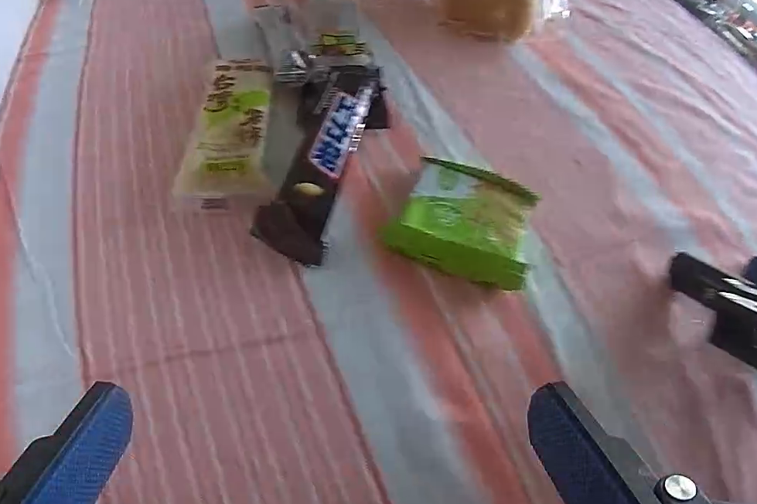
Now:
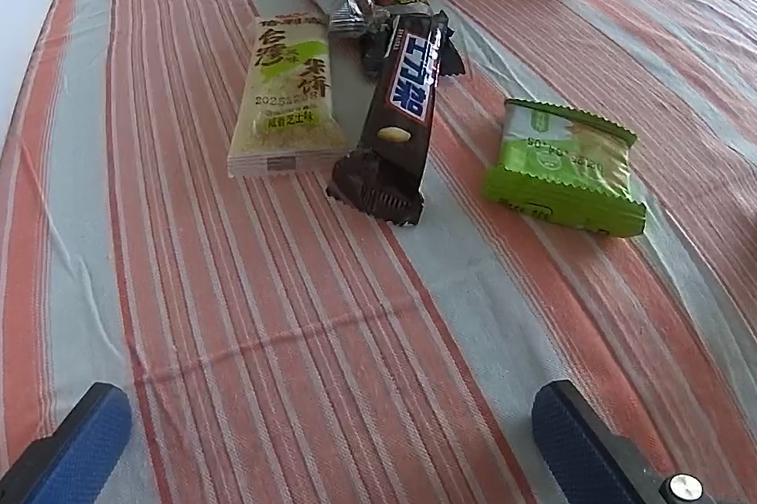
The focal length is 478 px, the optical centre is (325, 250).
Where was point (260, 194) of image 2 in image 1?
[196, 228]
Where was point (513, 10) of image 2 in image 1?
[456, 61]
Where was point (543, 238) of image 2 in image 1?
[430, 285]
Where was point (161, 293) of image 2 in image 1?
[108, 305]
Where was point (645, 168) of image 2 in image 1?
[546, 225]
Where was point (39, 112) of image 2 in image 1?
[16, 128]
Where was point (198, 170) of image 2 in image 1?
[147, 201]
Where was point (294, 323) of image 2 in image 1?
[210, 339]
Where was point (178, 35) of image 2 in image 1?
[144, 66]
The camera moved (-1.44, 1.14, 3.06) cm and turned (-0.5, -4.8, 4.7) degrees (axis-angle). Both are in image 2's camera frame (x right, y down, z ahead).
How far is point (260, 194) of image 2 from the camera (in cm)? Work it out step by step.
In image 1: (196, 228)
Lens distortion: small
With the camera's turn undone = (196, 228) rotated by (0.5, 4.8, -4.7) degrees = (237, 233)
Disparity in y = 233 - 194 = 39 px
Pixels from centre = 233 - 250 = -17 px
Depth = (focal length * move down - pixels from centre * move ahead) / disparity = (478 * 1.14 - (-17) * 3.06) / 39 = (544.92 - (-52.02)) / 39 = 596.94 / 39 = 15.3 cm
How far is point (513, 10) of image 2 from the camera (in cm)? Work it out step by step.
In image 1: (456, 61)
Lens distortion: too large to triangulate
Depth by eye: about 23.8 cm
